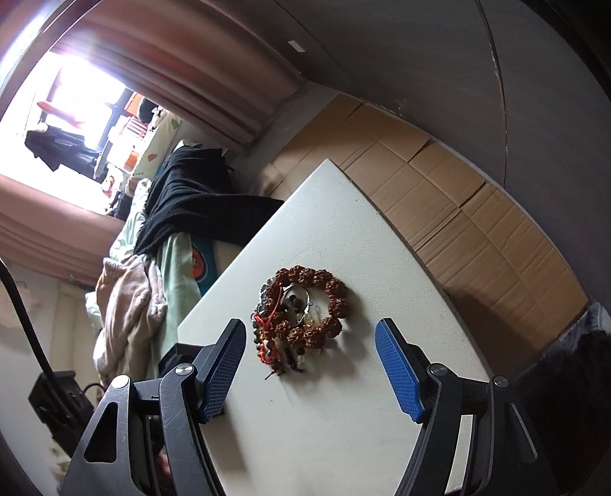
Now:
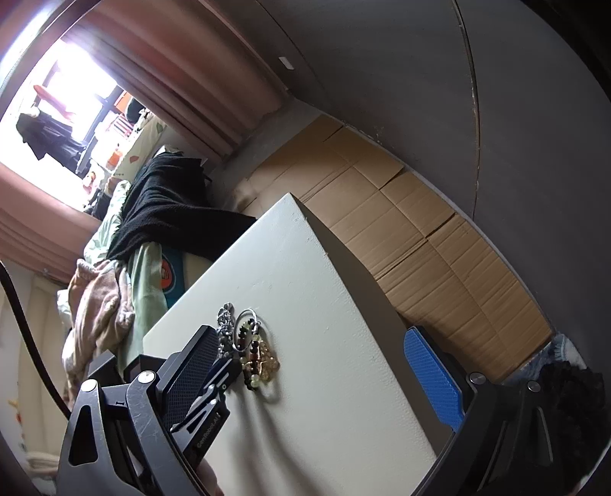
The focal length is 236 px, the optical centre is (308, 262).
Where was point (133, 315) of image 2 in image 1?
[165, 306]
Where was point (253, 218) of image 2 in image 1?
[281, 200]
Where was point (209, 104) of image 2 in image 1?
[223, 95]
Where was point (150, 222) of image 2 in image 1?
[176, 212]
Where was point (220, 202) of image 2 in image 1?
[245, 188]
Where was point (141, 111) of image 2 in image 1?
[154, 110]
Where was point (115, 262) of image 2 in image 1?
[143, 256]
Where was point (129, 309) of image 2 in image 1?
[161, 301]
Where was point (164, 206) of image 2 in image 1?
[189, 196]
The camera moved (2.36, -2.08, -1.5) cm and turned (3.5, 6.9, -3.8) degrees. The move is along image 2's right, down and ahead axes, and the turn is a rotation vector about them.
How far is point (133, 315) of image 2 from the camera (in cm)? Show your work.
In image 1: (165, 306)
Lens distortion: too large to triangulate
Depth by eye ≈ 47.2 cm
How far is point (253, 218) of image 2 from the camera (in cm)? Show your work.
In image 1: (281, 200)
Lens distortion: small
Without the rotation = (281, 200) rotated by (-3.5, -6.9, 3.8) degrees = (256, 212)
Parallax in y = 212 − 218 = -6 px, too small to triangulate
Depth by eye ≈ 102.0 cm
